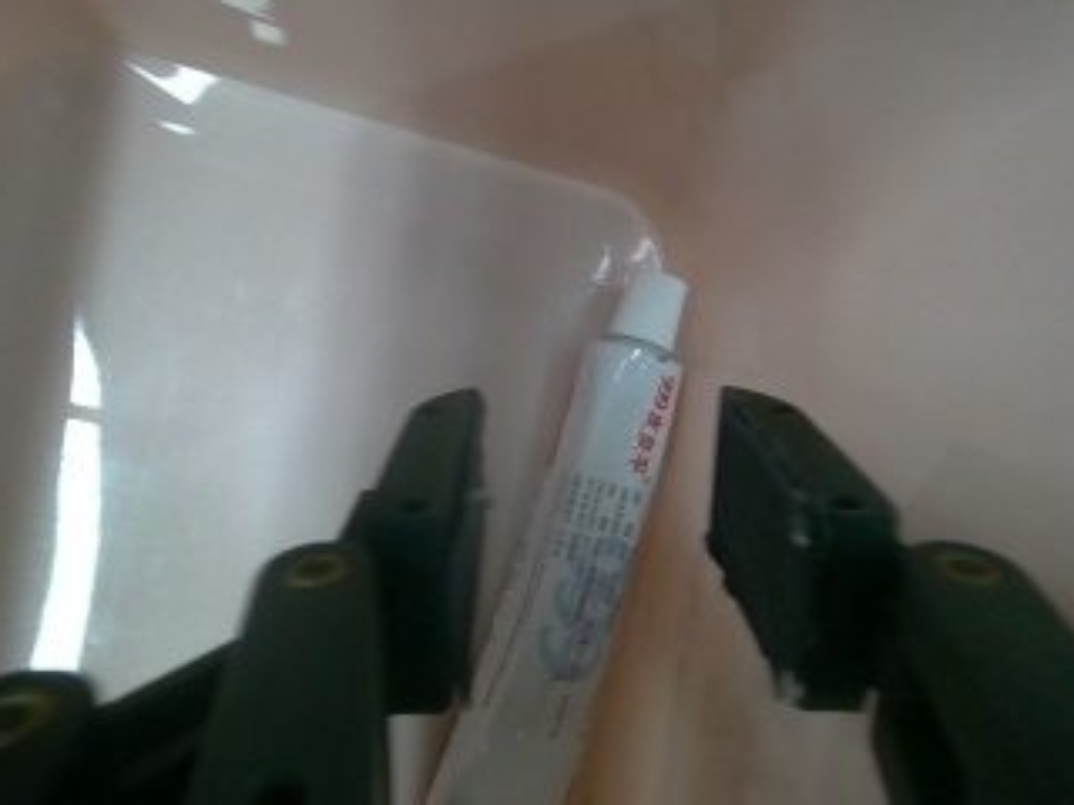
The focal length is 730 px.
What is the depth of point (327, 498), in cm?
15.3
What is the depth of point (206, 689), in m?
0.06
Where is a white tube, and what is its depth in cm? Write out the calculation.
Position in the image: (521, 726)
Edge pixels: (529, 532), (630, 567)
Size in pixels = sqrt((630 - 529)^2 + (567 - 532)^2) = 107 px
Actual size ≈ 2.3 cm
Distance from the camera = focal length * actual size / size in pixels = 730 * 2.3 / 107 = 15.7 cm
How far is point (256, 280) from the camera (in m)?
0.15
